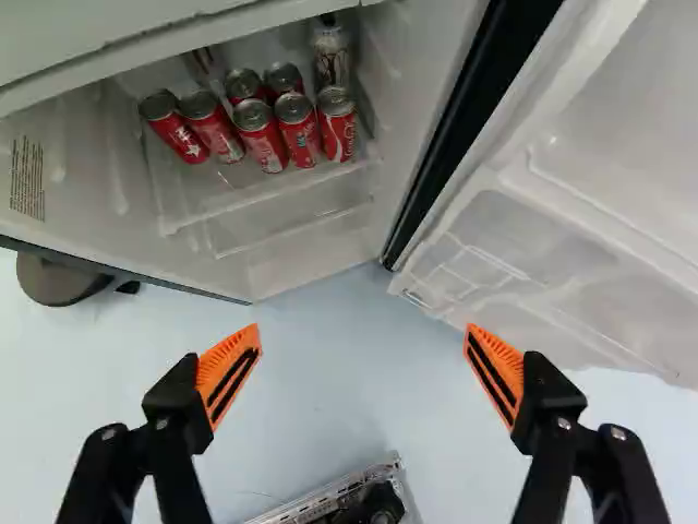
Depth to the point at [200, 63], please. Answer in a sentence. The camera is separated from the point at [200, 63] by 0.411 metres.
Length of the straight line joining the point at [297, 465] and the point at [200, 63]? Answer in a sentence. The point at [200, 63] lies at a distance from the point at [297, 465] of about 0.902 metres.
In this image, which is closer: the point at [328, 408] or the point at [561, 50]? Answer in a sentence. In the depth comparison of the point at [328, 408] and the point at [561, 50], the closer one is the point at [561, 50].
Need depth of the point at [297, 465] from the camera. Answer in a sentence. Seen from the camera, the point at [297, 465] lies at a depth of 0.693 metres.
